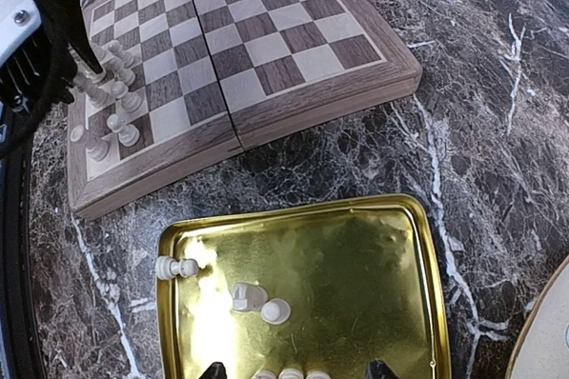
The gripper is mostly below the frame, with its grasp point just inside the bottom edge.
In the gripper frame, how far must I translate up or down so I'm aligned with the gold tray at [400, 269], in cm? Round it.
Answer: down by 3
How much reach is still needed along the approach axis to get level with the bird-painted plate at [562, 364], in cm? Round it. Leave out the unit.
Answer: 3
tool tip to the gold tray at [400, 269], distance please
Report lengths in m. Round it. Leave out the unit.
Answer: 0.12
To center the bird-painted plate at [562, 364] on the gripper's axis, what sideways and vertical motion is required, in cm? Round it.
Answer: right by 18 and down by 7
